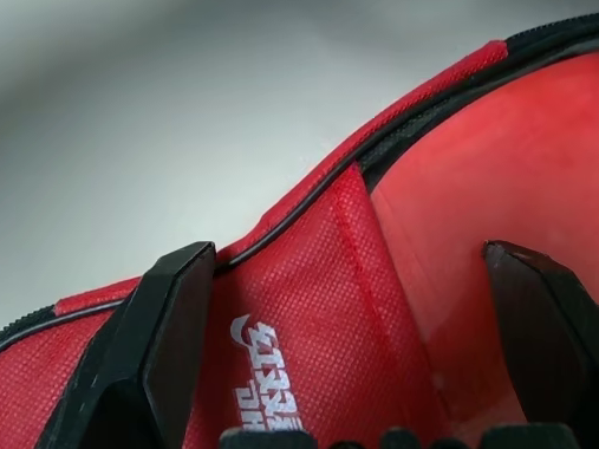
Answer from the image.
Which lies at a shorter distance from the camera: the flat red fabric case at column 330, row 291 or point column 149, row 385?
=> point column 149, row 385
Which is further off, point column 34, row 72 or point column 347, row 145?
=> point column 34, row 72
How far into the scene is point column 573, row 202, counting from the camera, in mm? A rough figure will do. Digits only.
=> 122
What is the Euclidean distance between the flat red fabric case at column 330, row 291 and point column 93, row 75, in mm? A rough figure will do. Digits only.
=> 105
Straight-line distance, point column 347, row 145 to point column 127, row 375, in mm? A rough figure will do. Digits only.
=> 82
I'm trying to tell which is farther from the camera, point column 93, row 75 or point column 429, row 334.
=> point column 93, row 75
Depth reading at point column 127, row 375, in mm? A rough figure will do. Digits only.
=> 75
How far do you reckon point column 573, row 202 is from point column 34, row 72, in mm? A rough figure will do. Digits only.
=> 171
